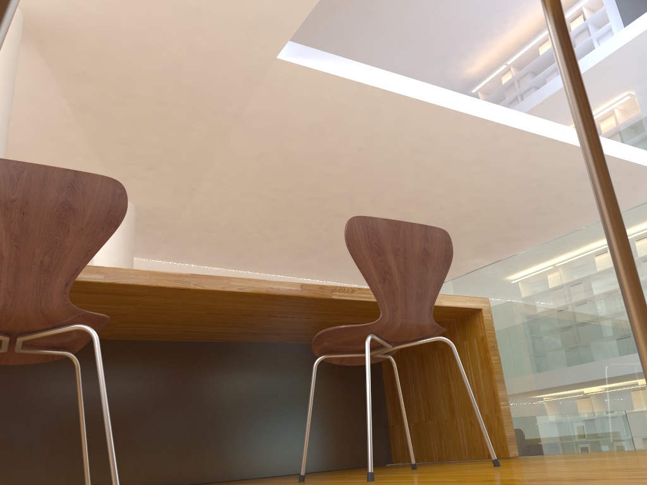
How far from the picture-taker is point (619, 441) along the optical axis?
1.84 metres

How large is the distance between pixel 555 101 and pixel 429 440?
24.2ft

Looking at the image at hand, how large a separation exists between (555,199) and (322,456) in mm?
5605

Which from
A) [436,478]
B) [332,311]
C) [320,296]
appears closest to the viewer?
[436,478]

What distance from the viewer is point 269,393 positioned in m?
2.44

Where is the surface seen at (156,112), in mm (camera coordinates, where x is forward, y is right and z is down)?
(5056, -1508, -1177)

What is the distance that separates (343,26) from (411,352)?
812 cm

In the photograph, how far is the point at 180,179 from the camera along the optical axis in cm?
617

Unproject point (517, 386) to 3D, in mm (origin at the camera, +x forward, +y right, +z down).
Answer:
(2186, 756, 563)

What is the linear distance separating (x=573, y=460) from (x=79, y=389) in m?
1.28

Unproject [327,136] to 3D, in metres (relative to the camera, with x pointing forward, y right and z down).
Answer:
(5.67, 0.04, -1.07)

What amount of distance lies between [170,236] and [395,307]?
635 cm

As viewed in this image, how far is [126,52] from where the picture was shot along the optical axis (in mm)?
4336

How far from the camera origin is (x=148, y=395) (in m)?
2.20

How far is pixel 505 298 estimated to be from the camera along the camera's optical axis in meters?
2.29

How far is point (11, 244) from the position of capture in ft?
3.68

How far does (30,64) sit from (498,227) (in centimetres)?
593

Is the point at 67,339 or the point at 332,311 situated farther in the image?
the point at 332,311

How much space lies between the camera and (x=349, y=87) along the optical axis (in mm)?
4956

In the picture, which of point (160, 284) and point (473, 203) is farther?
point (473, 203)

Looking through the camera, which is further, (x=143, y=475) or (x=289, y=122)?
(x=289, y=122)

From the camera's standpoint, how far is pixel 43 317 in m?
1.14

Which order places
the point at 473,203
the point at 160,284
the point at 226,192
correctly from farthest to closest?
the point at 473,203
the point at 226,192
the point at 160,284
